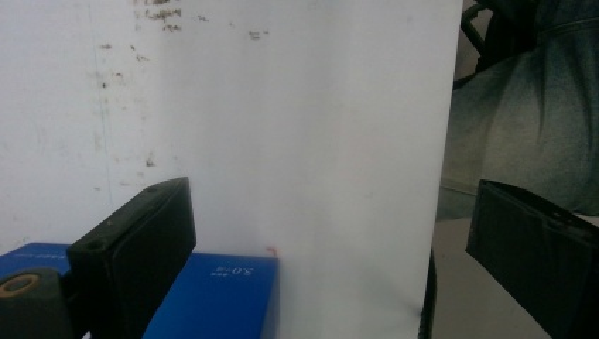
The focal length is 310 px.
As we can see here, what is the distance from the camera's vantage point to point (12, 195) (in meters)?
0.287

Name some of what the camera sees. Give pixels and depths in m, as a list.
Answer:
- box (218, 297): 0.227 m

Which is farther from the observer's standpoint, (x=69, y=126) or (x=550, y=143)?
(x=550, y=143)

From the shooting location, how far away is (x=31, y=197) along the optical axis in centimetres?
28.6

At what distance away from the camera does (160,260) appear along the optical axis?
78mm

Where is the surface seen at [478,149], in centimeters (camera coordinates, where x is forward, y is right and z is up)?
(36.2, 21.2, 2.5)

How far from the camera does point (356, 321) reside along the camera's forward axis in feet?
0.974

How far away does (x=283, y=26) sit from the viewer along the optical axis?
0.245 m

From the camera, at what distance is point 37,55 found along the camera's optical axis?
259 millimetres

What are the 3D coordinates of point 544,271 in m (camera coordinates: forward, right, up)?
(0.068, 0.054, -0.023)

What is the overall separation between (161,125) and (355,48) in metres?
0.176

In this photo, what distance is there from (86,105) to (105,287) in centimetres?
26.4

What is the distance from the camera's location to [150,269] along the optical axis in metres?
0.074

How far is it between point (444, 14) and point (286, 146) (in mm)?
163

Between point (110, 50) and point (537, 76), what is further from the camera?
point (537, 76)

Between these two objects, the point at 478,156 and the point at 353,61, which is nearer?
the point at 353,61

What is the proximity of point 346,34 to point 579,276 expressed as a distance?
226 millimetres

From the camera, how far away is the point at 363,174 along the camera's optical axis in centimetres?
26.7
